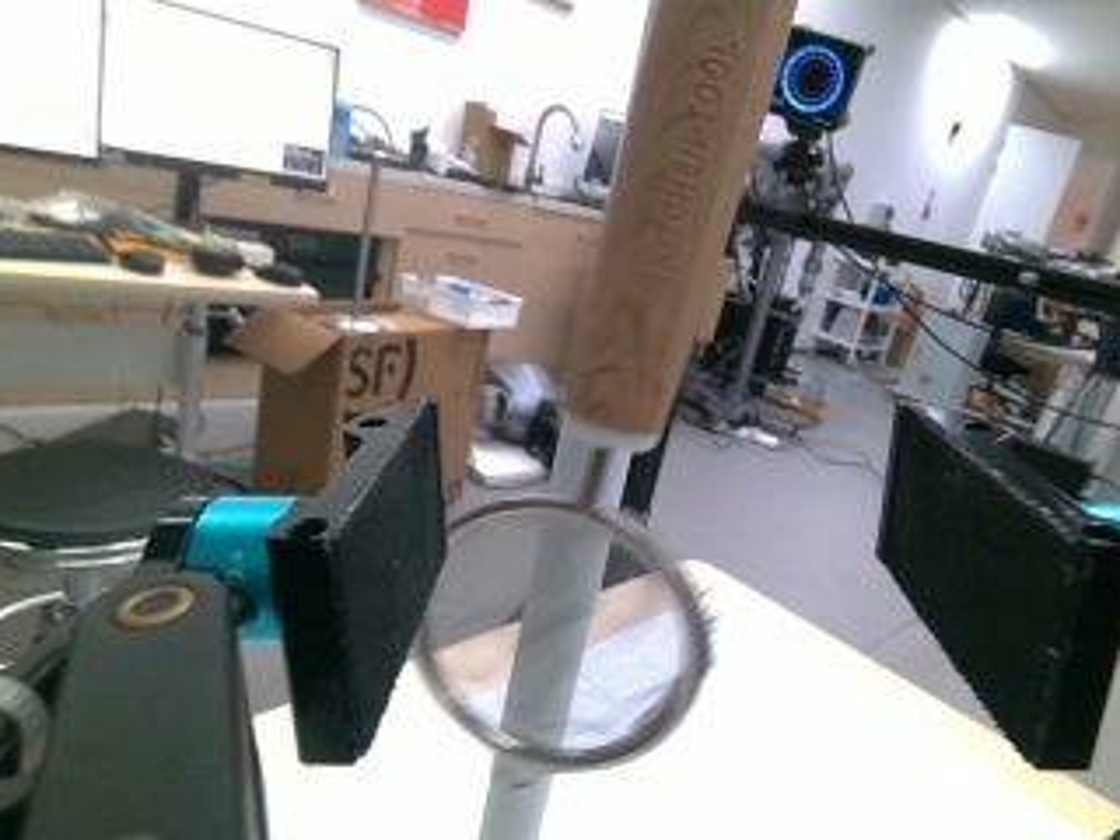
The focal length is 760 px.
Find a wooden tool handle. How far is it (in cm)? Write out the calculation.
Location: (712, 40)
Edges: (614, 190), (729, 223)
Apparent size = sqrt((729 - 614)**2 + (223 - 190)**2) = 120 px
Actual size ~ 2.2 cm
Depth = focal length * actual size / apparent size = 760 * 2.2 / 120 = 13.9 cm
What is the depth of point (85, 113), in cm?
148.2
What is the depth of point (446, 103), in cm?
313.5
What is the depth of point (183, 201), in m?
1.816
